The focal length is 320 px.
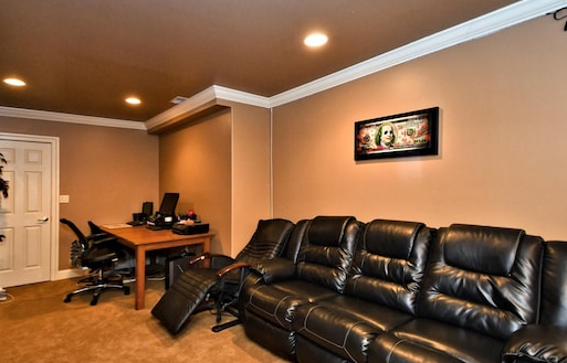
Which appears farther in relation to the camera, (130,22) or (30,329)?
(30,329)

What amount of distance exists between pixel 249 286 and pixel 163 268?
2.50m

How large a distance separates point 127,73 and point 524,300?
140 inches

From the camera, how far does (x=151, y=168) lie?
5463mm

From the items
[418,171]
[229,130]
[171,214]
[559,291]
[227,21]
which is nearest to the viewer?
[559,291]

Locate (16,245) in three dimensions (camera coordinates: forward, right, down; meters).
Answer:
(4.21, -3.72, 0.89)

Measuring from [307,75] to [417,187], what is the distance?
5.02ft

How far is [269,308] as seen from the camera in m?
2.49

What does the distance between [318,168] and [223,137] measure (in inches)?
48.9

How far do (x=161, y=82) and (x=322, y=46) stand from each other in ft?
5.75

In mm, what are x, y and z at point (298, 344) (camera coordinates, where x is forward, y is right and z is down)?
(2301, 105, 1174)

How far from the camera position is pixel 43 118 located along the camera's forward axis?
4413 mm

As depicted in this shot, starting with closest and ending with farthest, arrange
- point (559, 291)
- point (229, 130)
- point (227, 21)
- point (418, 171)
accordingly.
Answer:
point (559, 291) → point (227, 21) → point (418, 171) → point (229, 130)

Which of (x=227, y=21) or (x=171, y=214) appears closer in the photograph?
(x=227, y=21)

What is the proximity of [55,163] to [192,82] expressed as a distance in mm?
2757

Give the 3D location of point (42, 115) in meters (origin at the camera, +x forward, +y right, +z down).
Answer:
(4.39, -3.46, -0.95)

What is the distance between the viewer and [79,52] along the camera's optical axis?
256 cm

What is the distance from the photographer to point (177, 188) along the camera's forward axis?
4926 mm

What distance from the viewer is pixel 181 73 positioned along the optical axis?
3.11 metres

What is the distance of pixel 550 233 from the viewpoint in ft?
6.94

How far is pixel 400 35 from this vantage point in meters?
2.52

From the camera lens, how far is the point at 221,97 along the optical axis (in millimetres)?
3598

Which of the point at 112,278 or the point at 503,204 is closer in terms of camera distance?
the point at 503,204
